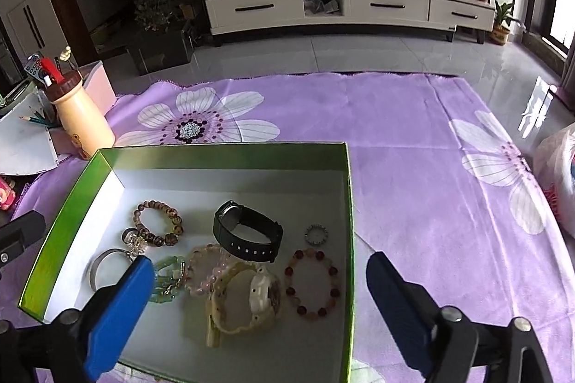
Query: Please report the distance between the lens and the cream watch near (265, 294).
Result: about 19.3cm
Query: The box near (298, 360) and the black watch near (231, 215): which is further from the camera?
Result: the black watch
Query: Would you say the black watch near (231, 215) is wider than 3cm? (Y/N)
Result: Y
